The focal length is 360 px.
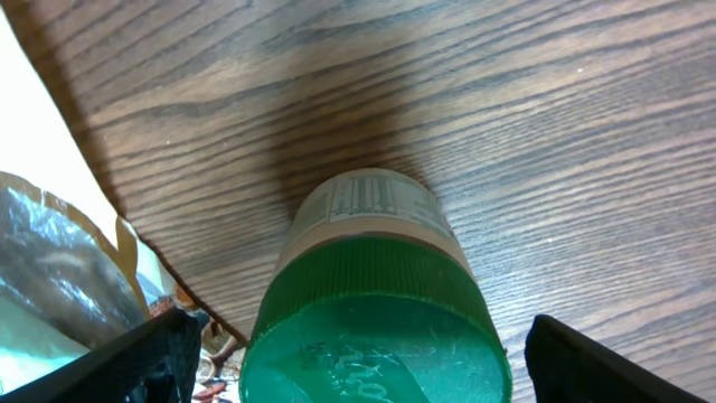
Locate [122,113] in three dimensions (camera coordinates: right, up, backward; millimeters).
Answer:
(-95, 35, -144)

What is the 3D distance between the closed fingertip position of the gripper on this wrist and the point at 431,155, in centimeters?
8.1

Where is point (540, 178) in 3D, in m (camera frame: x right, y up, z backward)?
(0.076, 0.010, -0.152)

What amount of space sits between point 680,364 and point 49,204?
304mm

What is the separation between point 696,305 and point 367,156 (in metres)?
0.177

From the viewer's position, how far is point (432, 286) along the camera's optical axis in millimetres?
80

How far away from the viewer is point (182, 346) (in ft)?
0.301

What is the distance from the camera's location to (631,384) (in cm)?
6.1

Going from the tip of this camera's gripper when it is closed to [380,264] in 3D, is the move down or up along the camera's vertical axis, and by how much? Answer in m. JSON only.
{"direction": "up", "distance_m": 0.019}

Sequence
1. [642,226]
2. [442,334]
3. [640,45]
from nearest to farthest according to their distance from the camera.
[442,334] → [640,45] → [642,226]

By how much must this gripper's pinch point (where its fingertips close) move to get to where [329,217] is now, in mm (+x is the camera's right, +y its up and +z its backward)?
(-8, 29, -14)

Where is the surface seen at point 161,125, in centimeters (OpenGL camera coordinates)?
(-8.0, 3.1, -14.6)

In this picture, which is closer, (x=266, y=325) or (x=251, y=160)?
(x=266, y=325)

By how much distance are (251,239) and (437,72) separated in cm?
10.7

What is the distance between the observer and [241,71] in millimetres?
137

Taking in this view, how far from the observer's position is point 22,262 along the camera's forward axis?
0.132 meters

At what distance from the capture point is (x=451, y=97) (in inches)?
5.49

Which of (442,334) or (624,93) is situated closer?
(442,334)

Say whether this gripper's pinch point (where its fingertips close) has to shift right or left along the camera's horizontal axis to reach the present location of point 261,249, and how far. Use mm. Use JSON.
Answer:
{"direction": "left", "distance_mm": 44}

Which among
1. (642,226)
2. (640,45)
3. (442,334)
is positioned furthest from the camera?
(642,226)

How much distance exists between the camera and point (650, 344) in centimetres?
18.6

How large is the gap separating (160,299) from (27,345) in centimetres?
4.7

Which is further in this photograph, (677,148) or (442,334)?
(677,148)

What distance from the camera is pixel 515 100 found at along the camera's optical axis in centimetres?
13.9

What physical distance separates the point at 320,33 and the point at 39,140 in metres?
0.107

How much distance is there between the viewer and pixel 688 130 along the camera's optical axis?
14.2 cm

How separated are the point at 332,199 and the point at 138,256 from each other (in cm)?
10.0
